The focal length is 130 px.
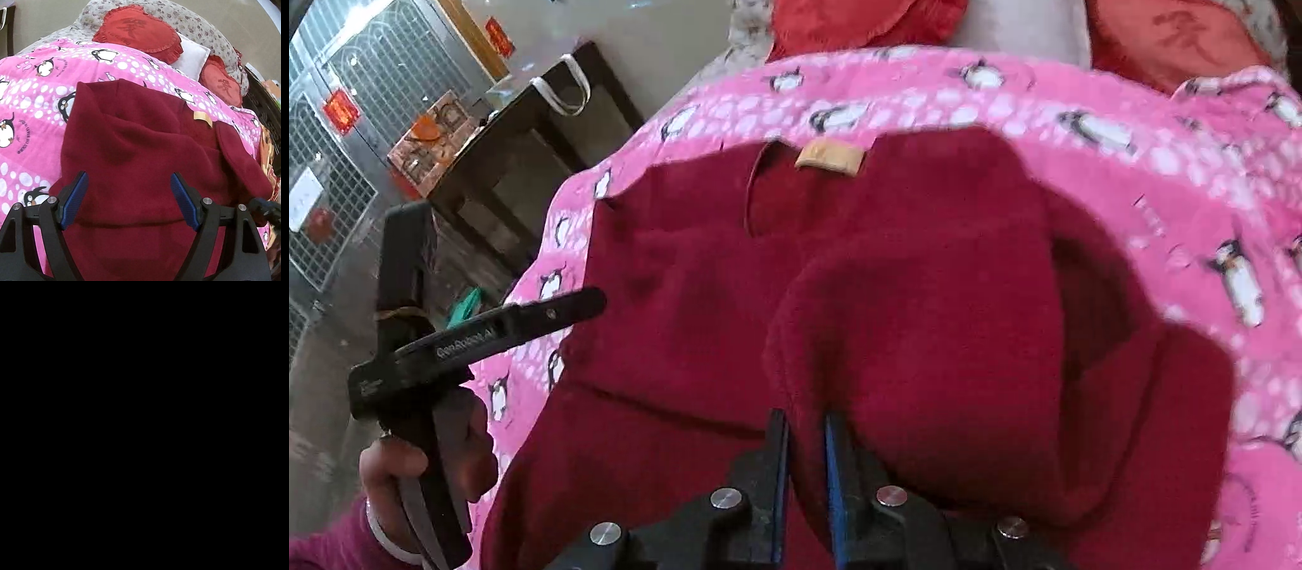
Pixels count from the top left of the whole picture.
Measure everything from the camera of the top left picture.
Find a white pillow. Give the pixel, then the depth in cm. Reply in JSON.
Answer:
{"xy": [193, 56], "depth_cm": 57.2}

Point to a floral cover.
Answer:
(195,21)

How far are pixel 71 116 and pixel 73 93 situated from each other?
52 millimetres

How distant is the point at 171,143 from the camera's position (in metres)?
0.181

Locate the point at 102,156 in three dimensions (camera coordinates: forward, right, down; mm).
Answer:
(151, -45, 18)

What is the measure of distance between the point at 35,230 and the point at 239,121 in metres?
0.564

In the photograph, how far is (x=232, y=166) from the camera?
0.638 ft

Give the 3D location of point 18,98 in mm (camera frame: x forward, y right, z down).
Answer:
(135, -191, -69)

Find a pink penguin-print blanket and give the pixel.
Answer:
(12, 104)

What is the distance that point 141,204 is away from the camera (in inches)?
5.92

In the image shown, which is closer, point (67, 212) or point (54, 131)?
point (67, 212)

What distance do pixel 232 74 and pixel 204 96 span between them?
0.790 metres

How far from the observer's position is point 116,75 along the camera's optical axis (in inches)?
8.13

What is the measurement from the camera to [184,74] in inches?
13.72

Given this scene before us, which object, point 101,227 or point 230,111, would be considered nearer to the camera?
point 101,227

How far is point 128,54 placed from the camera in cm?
24.3

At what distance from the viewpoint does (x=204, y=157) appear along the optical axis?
18.6 centimetres

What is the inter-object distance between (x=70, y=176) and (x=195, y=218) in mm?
124

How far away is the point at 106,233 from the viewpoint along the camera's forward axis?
0.119 m

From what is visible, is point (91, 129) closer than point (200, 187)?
Yes
